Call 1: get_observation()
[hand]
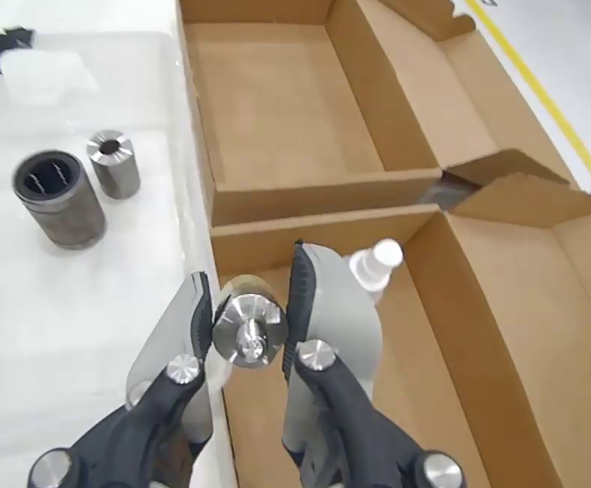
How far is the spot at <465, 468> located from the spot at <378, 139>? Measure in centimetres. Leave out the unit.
33.9
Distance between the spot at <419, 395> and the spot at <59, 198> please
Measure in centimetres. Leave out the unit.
32.9
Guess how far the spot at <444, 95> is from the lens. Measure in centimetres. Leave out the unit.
47.6
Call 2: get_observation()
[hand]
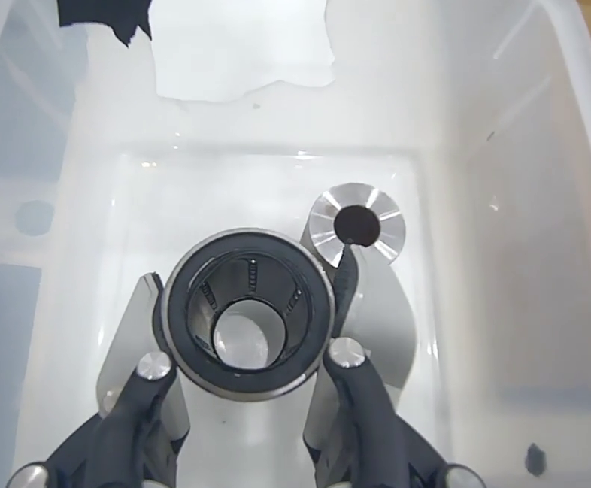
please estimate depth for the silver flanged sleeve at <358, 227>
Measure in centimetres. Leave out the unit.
14.4
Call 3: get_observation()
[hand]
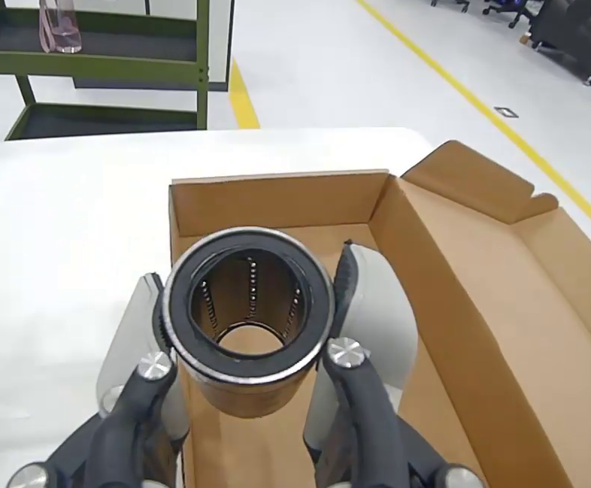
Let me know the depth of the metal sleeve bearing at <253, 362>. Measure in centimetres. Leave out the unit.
9.7
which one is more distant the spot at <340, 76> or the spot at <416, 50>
spot at <416, 50>
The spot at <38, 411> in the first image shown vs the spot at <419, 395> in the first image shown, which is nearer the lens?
spot at <38, 411> in the first image shown
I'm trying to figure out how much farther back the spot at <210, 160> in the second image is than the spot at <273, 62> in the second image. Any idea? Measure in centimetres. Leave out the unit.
4.9
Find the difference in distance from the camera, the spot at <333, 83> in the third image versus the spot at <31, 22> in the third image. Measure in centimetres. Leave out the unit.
96.6
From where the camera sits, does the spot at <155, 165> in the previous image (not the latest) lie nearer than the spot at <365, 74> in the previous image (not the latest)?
No.
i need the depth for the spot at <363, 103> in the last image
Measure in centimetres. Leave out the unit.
191.7
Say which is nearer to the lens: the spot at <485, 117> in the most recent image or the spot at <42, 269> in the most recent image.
spot at <42, 269> in the most recent image
